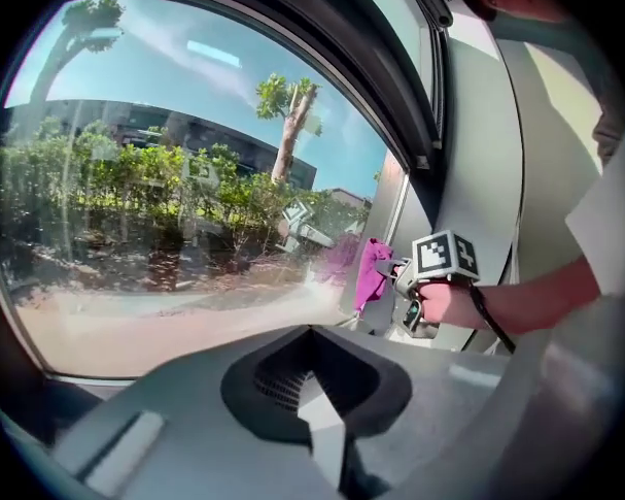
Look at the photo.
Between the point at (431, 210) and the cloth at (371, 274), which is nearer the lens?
the cloth at (371, 274)

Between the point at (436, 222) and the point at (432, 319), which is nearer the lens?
the point at (432, 319)

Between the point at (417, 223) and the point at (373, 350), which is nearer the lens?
the point at (373, 350)

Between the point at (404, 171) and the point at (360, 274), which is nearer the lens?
the point at (360, 274)

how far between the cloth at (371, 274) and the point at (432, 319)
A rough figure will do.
around 165 mm

